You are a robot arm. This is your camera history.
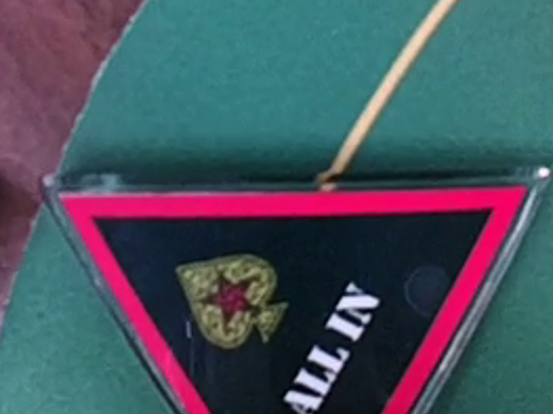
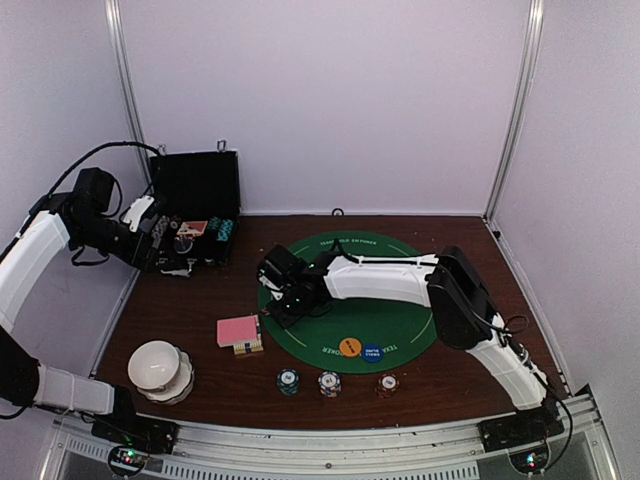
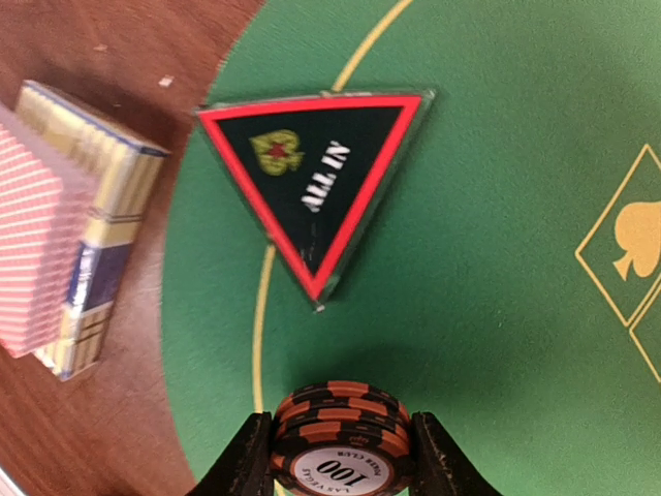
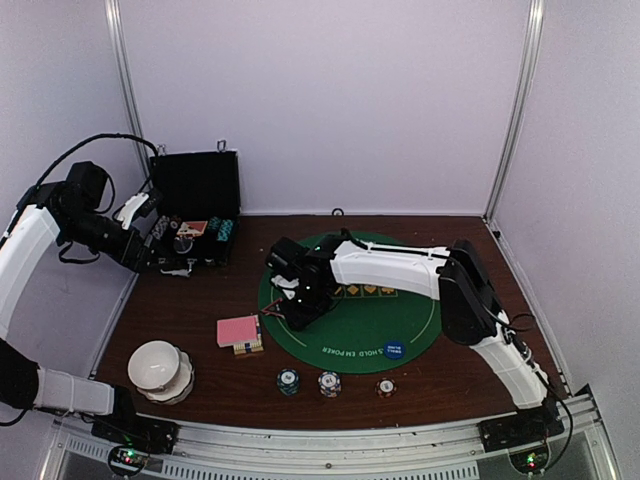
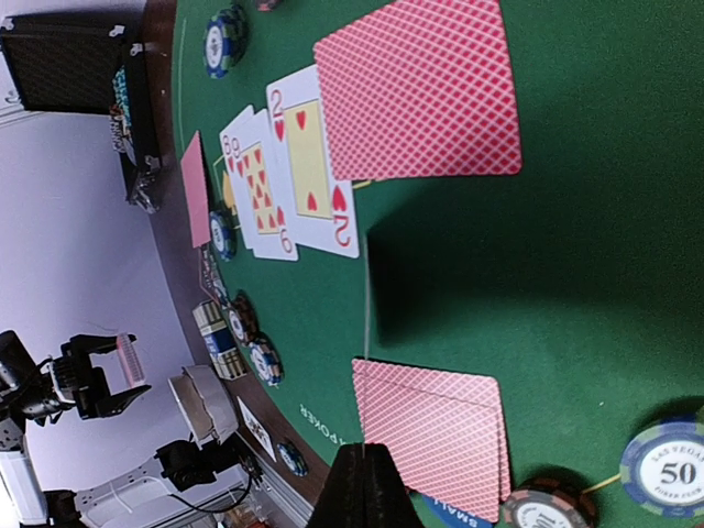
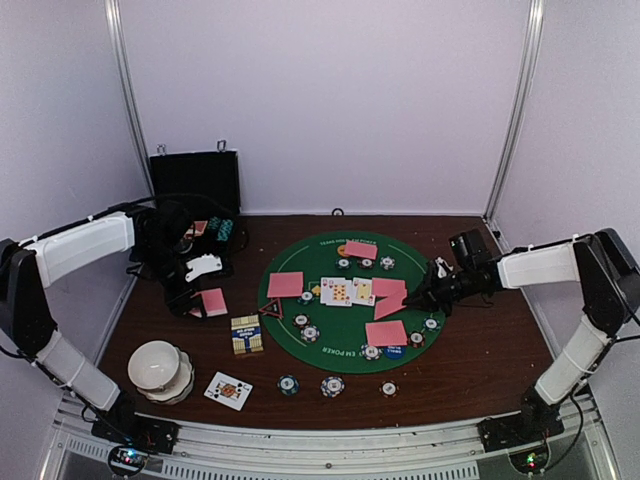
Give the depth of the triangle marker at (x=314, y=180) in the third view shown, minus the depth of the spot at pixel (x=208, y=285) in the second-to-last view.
-0.267 meters
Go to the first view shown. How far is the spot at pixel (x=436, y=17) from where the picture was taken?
About 0.100 meters
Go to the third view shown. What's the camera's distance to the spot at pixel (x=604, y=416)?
About 0.103 meters
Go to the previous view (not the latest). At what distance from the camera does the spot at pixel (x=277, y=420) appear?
About 0.360 meters
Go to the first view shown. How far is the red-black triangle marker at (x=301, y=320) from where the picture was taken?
About 0.090 meters
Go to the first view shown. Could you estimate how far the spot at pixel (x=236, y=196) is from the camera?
About 0.090 meters
